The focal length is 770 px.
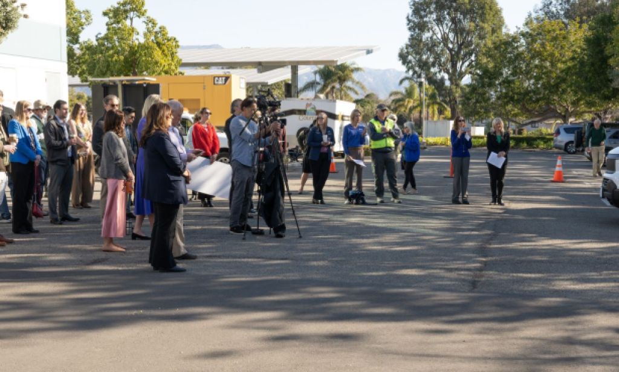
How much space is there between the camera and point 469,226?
12.1 metres

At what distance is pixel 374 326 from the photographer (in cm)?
598

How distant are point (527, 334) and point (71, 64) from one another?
49078mm

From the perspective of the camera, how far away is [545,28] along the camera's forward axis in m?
58.9

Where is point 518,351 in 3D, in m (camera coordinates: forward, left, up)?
(5.35, -1.46, -1.15)

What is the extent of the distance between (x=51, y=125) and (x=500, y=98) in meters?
53.9

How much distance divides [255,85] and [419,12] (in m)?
31.0

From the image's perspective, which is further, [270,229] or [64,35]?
[64,35]

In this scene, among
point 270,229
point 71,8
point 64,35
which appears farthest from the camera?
point 71,8

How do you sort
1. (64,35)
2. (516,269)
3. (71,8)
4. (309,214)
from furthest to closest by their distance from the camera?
(71,8) → (64,35) → (309,214) → (516,269)

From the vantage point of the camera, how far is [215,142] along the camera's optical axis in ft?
47.6

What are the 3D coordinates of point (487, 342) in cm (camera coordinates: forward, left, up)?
(559, -129, -113)

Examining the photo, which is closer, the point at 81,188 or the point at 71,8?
the point at 81,188

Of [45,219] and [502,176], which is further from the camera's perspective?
[502,176]

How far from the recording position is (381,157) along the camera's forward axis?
50.6 feet

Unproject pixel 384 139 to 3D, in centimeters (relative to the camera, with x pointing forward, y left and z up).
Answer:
(1519, -148, 92)

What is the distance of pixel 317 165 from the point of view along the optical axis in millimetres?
15656

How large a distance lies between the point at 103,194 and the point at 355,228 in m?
3.73

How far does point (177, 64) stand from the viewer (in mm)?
40875

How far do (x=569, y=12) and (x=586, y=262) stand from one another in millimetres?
75601

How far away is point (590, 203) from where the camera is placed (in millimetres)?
15969

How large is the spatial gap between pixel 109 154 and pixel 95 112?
56.9 ft

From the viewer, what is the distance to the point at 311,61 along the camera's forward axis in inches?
1512
